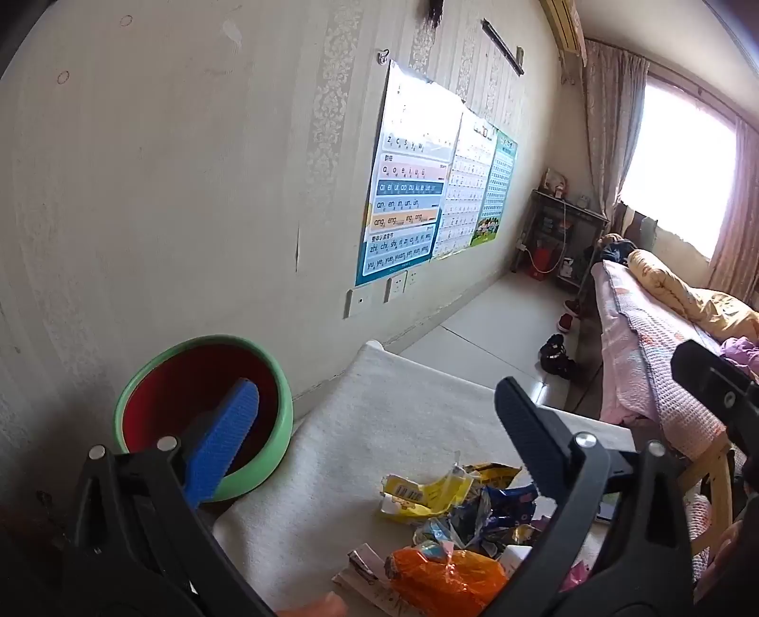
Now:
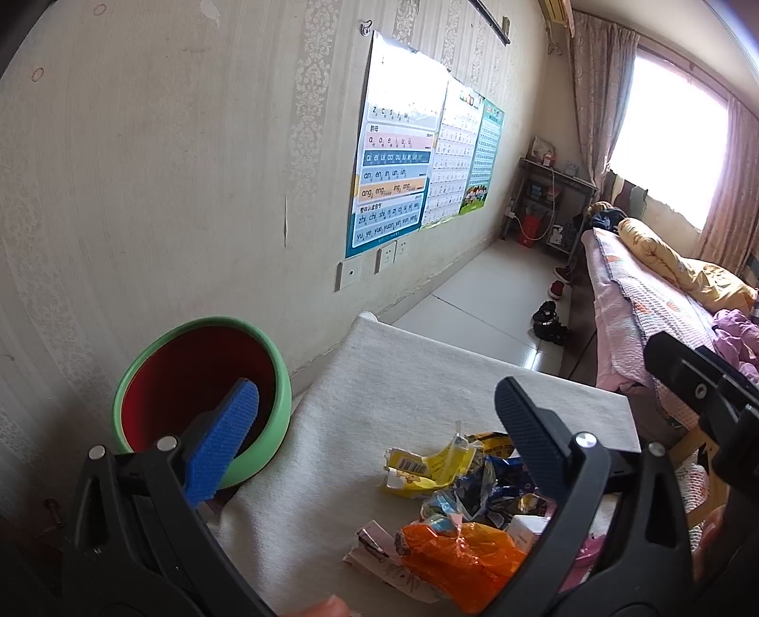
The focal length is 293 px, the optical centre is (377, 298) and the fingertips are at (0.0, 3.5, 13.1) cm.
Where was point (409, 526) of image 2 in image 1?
[400, 551]
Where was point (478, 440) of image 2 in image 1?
[476, 470]
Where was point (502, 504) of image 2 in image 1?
[496, 534]
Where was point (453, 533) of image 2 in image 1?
[443, 559]
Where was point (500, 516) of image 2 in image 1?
[494, 545]
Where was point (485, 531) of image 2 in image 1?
[476, 559]
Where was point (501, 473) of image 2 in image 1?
[497, 503]
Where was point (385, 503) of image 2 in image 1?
[379, 527]
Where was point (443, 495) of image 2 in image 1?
[437, 522]
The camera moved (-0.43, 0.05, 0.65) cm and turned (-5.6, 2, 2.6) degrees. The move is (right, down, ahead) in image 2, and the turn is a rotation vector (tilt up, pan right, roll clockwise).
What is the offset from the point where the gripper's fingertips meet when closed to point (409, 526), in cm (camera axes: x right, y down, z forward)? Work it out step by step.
In image 1: (400, 551)
Lens distortion: too large to triangulate
Depth ≈ 17.1 cm
Right of the camera ≈ 2.4 cm
Down from the camera ≈ 17.3 cm
From the fingertips = (right, down, depth) - fingertips = (2.4, 17.3, 17.1) - (0.0, 3.5, 13.1) = (2.4, 13.8, 4.0) cm
Between the fingers? no
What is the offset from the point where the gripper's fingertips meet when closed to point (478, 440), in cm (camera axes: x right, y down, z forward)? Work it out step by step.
In image 1: (476, 470)
Lens distortion: too large to triangulate
Depth ≈ 28.1 cm
Right of the camera ≈ 11.1 cm
Down from the camera ≈ 15.6 cm
From the fingertips = (right, down, depth) - fingertips = (11.1, 15.6, 28.1) - (0.0, 3.5, 13.1) = (11.1, 12.1, 15.0) cm
Between the fingers? no
